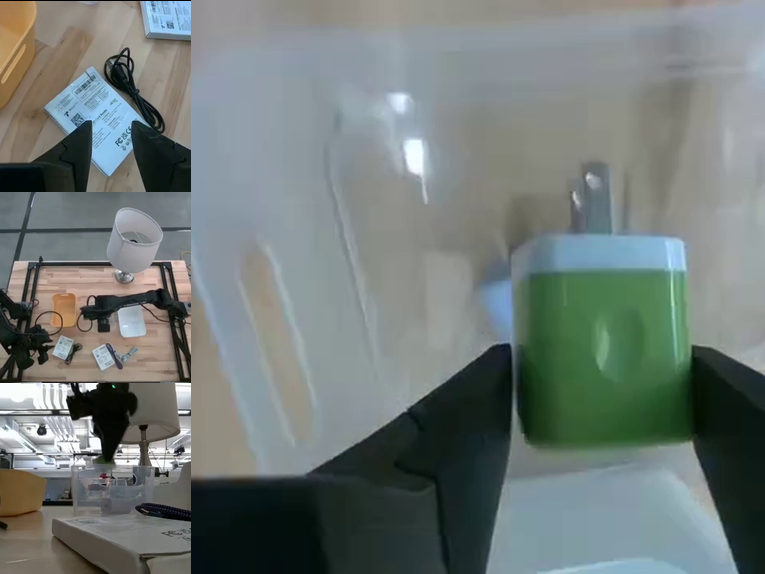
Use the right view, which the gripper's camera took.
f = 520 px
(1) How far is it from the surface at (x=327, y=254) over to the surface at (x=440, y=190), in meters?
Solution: 0.05 m
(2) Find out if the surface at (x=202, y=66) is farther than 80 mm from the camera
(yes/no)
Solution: yes
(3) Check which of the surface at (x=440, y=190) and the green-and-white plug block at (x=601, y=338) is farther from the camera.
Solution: the surface at (x=440, y=190)
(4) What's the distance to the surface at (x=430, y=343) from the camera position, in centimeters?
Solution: 21 cm
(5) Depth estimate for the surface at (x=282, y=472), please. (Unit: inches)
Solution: 9 in
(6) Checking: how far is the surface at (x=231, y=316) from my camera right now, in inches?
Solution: 8 in
